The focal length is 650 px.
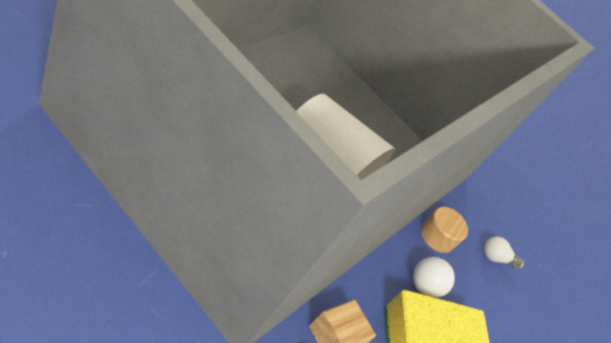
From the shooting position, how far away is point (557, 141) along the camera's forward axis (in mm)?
956

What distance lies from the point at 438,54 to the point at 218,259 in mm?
393

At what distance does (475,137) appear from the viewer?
53.0cm

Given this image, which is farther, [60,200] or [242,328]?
[60,200]

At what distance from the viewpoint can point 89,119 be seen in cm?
55.8

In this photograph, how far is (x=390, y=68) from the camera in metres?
0.81

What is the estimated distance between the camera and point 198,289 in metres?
0.54

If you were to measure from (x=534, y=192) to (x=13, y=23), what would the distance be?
0.65 metres

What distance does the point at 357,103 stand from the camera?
0.81 m

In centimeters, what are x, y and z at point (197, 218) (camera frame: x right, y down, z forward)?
(-8.4, 3.7, 50.6)

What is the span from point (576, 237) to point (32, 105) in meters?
0.66

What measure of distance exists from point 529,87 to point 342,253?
0.22 meters

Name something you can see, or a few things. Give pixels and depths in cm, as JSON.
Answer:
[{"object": "sponge", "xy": [437, 337], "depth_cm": 59.0}, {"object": "cylinder", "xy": [444, 230], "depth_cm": 69.5}, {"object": "block", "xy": [342, 330], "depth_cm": 55.8}]

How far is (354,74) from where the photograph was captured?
845mm

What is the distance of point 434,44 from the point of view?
2.492ft

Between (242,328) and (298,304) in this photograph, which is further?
(298,304)

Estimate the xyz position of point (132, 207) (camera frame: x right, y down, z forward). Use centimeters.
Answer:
(-15.1, 3.1, 56.5)
